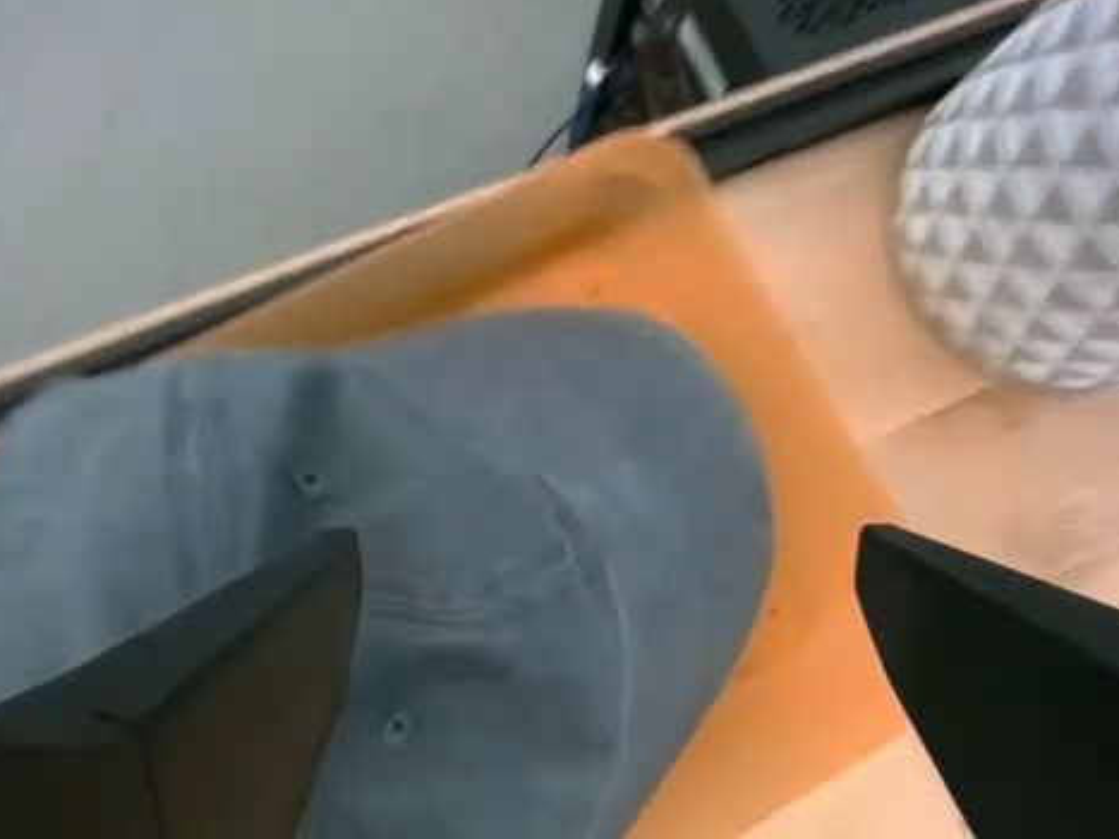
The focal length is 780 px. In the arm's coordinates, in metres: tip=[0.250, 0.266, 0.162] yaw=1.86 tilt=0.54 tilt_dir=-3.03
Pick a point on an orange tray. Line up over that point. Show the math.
Orange tray: at (595, 236)
Where the gripper would land: (509, 557)
Offset right in the picture ~ 0.028 m
Offset up in the picture ~ 0.112 m
Picture right, in the arm's axes = (cos(yaw), sin(yaw)) = (cos(1.86), sin(1.86)) = (-0.285, 0.958)
Picture up, in the arm's axes = (-sin(yaw), cos(yaw)) = (-0.958, -0.285)
Move = offset right * picture right + offset up * picture up = 0.028 * (-0.285, 0.958) + 0.112 * (-0.958, -0.285) = (-0.115, -0.005) m
New position = tip + move = (0.250, 0.266) + (-0.115, -0.005) = (0.135, 0.261) m
Length of the move = sqrt((-0.115)**2 + (-0.005)**2) = 0.115 m
Already lined up (within 0.02 m)? 0.115 >= 0.02, so no
